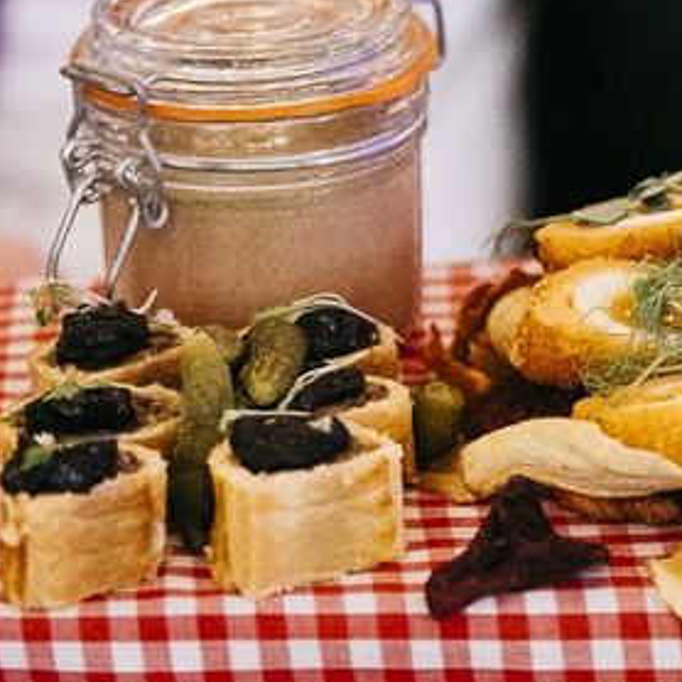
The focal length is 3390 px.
(1) In this picture, how far from the camera is the metal clasp on jar @ (x=109, y=177)? (Unit: meters) No need to be exact. Leave out the unit.
Solution: 0.91
(2) Check the length of the metal clasp on jar @ (x=109, y=177). (Unit: meters) No need to be exact. Leave out the unit.
Solution: 0.06
(3) Please give distance of the metal clasp on jar @ (x=109, y=177) from the glass jar @ (x=256, y=136). (Unit: meters) No need to be exact. Leave out the unit.
Solution: 0.04
